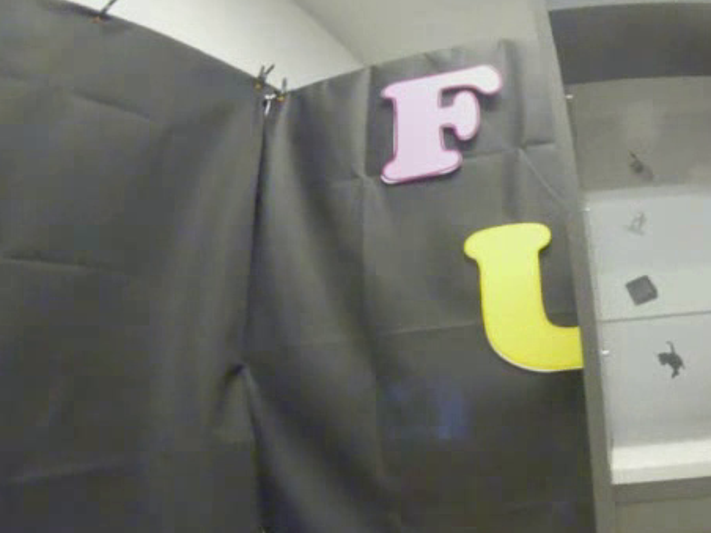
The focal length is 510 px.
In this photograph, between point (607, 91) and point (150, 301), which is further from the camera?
point (150, 301)

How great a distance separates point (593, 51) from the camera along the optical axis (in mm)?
622

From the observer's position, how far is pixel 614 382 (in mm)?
623

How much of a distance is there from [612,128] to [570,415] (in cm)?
57.6

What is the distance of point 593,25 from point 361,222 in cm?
66.3

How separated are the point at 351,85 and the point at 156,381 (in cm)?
91.0

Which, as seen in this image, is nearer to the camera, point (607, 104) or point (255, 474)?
point (607, 104)

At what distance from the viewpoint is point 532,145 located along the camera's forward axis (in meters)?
1.01

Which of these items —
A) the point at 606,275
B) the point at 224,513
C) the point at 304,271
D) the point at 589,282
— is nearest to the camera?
the point at 589,282

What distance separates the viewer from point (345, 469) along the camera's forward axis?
0.92m

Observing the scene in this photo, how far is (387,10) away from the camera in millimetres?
2446

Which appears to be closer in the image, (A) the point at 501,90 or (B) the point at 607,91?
(B) the point at 607,91

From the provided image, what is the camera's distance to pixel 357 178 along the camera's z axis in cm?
114.2

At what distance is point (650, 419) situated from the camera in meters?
0.58

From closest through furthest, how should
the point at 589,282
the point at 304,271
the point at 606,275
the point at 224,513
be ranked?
the point at 589,282 < the point at 606,275 < the point at 224,513 < the point at 304,271

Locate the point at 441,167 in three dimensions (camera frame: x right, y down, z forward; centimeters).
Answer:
(17.4, -25.0, 108.2)

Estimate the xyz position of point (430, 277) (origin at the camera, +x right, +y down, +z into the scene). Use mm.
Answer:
(146, 24, 981)

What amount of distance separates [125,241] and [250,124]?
0.55 meters

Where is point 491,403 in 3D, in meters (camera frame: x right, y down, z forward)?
(0.240, 0.278, 0.845)

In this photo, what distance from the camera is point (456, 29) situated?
244.5cm

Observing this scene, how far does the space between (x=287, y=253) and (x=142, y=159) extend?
1.419 ft

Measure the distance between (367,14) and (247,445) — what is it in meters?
2.50

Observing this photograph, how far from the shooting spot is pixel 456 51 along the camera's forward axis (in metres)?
1.21
